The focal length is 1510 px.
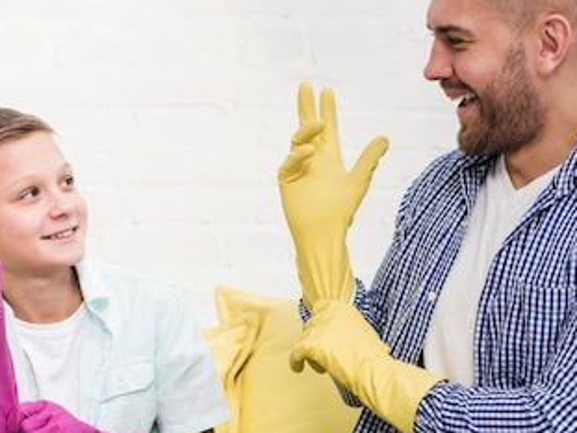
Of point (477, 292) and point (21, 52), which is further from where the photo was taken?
point (21, 52)

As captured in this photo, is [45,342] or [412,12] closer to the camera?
[45,342]

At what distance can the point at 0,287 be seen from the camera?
6.13 feet

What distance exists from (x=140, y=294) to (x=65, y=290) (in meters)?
0.10

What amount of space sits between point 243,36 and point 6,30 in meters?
0.46

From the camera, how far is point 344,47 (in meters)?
2.92

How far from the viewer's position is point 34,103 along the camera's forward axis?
9.63ft

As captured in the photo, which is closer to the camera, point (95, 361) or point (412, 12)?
point (95, 361)

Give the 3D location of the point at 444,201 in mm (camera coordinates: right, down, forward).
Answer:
(200, -19, 1955)

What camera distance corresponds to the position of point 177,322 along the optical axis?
6.81ft

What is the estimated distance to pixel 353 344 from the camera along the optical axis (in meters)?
1.78

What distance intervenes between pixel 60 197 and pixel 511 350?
2.05 feet

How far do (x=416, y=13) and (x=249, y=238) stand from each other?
537 mm

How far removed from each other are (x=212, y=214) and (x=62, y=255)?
0.99 m

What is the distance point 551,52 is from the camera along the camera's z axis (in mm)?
1825

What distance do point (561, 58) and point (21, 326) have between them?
2.59 feet

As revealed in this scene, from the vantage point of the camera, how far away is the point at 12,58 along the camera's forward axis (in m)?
2.93

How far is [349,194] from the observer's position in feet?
6.39

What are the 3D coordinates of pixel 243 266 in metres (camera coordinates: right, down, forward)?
(-0.09, 0.10, 2.95)

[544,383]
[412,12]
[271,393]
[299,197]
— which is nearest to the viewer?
[544,383]

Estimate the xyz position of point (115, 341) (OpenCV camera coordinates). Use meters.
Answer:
(-0.23, 0.17, 2.03)

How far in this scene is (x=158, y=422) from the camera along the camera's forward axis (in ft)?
6.74

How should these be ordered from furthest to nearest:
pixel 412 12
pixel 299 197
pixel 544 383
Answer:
pixel 412 12, pixel 299 197, pixel 544 383
